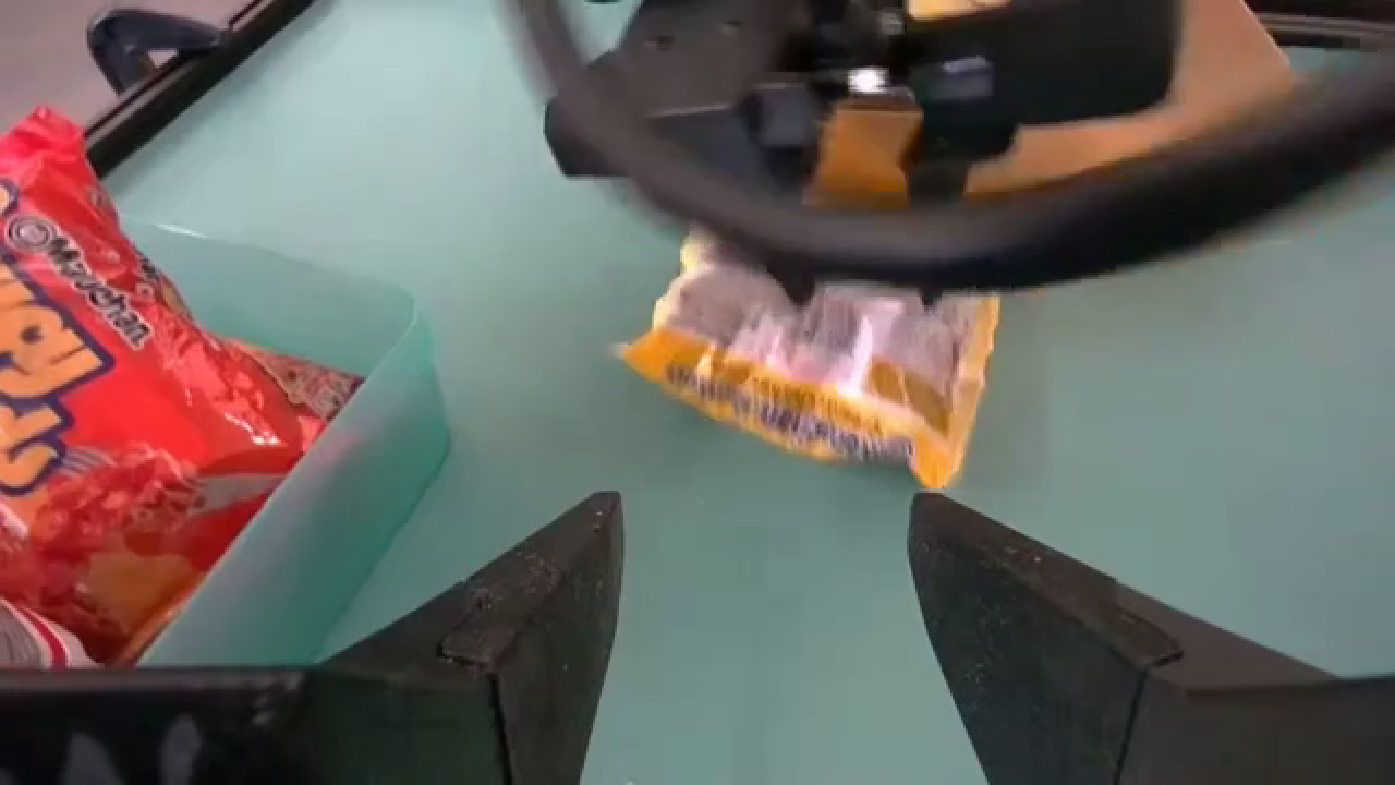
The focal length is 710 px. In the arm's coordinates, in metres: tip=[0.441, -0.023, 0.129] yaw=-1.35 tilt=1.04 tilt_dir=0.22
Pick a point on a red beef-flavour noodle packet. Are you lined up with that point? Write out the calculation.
Red beef-flavour noodle packet: pixel (158, 435)
Spot straight below the gripper: (740, 736)
Offset right in the image ≈ -0.162 m
Offset up in the image ≈ 0.062 m
Image right, in the arm's axes = (cos(yaw), sin(yaw)) = (cos(-1.35), sin(-1.35)) = (0.219, -0.976)
Image up, in the arm's axes = (-sin(yaw), cos(yaw)) = (0.976, 0.219)
Move = offset right * image right + offset up * image up = -0.162 * (0.219, -0.976) + 0.062 * (0.976, 0.219) = (0.025, 0.172) m
Goal = tip + move = (0.441, -0.023) + (0.025, 0.172) = (0.466, 0.149) m
Length of the move = sqrt(0.025^2 + 0.172^2) = 0.174 m
Lined up (within 0.02 m)? 0.174 >= 0.02, so no
